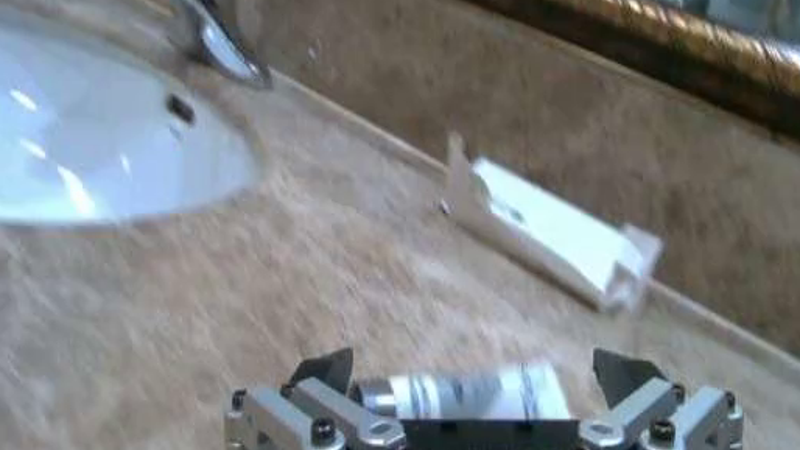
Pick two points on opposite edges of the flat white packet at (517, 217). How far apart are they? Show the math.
Real size ≈ 17.2 cm
Edge pixels: (446, 181), (648, 284)
Size in the image = √((648 - 446)² + (284 - 181)²) = 227 px
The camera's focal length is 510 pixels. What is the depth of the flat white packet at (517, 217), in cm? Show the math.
Distance from the camera = focal length × real size / size in the image = 510 × 17.2 / 227 = 38.6 cm
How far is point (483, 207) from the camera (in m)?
0.410
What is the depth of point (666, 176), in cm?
45.5
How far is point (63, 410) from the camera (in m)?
0.180
